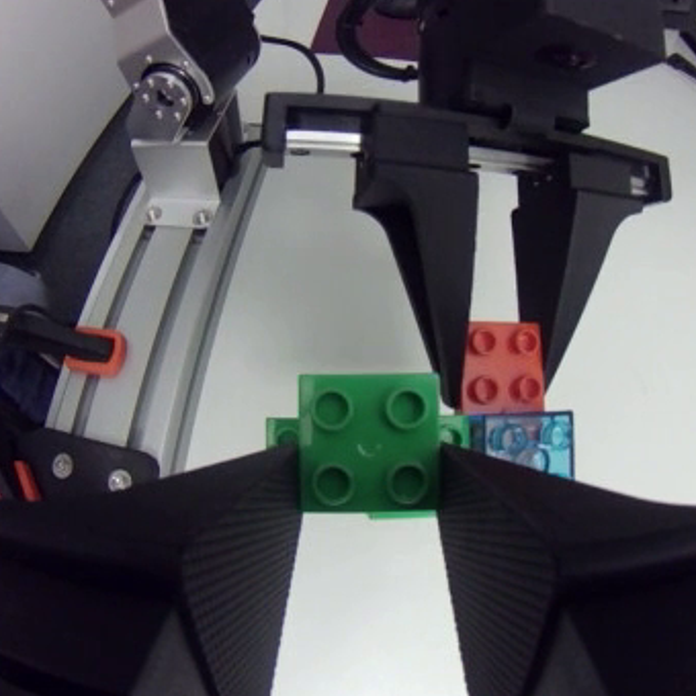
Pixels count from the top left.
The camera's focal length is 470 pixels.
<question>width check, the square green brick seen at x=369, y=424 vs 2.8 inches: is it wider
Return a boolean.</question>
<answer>false</answer>
